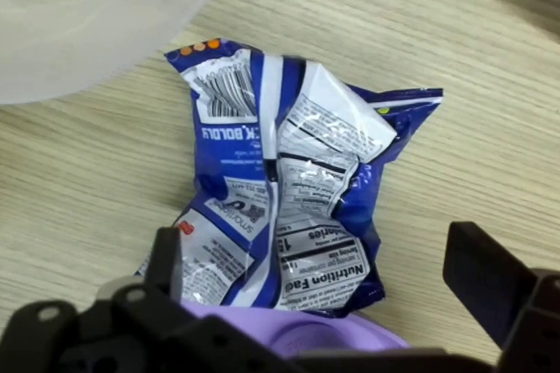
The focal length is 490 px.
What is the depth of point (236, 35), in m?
0.251
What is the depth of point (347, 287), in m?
0.229
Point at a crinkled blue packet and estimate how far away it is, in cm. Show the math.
Position in the image: (302, 134)
Edge pixels: (250, 306), (307, 60)
Size in the image = √((307 − 250)² + (306 − 60)²) = 253 px
True size ≈ 10.9 cm
Depth = focal length × true size / size in the image = 490 × 10.9 / 253 = 21.1 cm
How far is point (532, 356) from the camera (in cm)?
8.2
